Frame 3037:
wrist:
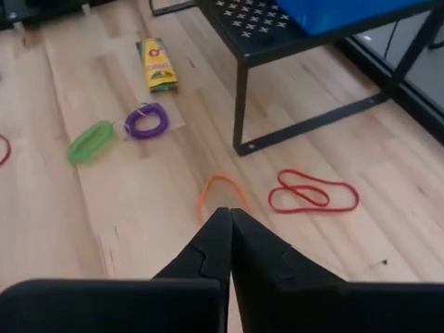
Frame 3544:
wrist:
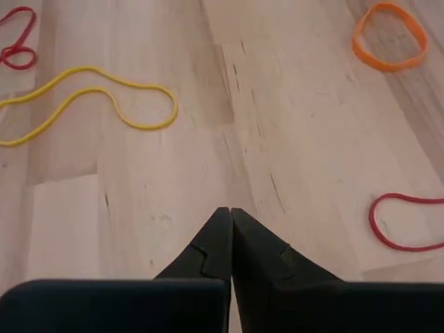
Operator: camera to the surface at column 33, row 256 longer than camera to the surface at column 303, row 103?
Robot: Nope
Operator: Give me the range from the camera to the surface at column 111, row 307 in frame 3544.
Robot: 1.3 inches
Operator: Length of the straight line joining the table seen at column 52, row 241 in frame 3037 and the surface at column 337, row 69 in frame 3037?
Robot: 16.0 inches
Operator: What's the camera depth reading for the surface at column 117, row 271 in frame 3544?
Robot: 6.3 inches
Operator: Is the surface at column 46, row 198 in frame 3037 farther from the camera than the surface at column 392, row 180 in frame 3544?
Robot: Yep
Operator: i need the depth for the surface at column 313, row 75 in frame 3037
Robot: 16.1 inches
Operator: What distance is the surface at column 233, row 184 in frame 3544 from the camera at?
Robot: 7.1 inches
